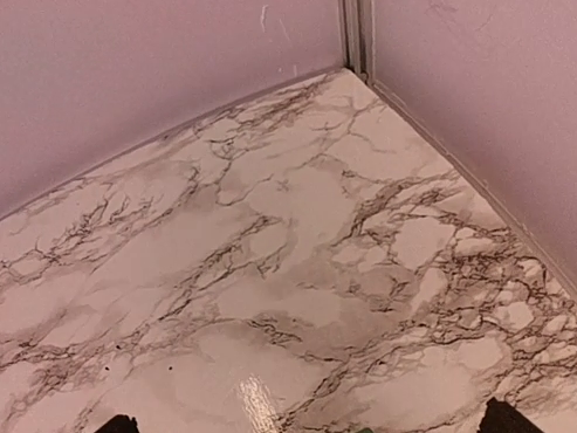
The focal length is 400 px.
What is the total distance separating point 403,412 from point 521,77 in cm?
27.1

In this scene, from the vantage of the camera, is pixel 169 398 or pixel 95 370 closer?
pixel 169 398

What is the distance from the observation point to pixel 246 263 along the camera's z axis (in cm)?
32.3

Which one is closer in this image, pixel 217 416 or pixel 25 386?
pixel 217 416

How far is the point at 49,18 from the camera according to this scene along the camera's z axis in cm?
32.5

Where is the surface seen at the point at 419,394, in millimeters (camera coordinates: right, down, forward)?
(86, 116, 237)

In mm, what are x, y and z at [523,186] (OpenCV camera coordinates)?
(212, -29, 322)

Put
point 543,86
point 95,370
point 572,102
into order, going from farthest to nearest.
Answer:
1. point 95,370
2. point 543,86
3. point 572,102

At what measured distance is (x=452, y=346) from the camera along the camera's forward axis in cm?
25.4

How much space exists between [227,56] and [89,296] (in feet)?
0.991

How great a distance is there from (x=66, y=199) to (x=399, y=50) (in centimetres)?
41.9

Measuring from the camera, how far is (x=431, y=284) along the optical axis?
0.287 meters

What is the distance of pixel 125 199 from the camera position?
39.4 centimetres

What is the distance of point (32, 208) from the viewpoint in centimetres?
41.6

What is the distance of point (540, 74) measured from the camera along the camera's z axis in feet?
0.847

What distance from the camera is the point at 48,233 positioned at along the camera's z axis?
0.385m

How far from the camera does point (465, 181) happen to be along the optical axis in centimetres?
34.4

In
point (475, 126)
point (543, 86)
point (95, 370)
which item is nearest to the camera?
point (543, 86)

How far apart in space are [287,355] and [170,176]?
228 millimetres

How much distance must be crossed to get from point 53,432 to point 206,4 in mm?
432

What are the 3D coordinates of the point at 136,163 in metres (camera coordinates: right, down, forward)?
(-0.170, -0.060, 0.429)

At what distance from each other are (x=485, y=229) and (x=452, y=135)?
0.434 feet
